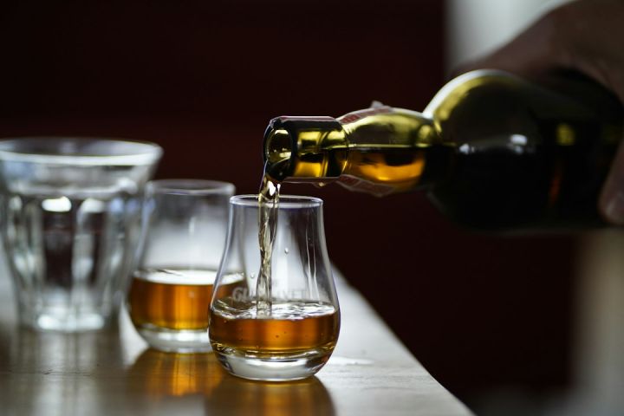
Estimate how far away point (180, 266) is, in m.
0.798
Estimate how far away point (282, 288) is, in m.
0.734
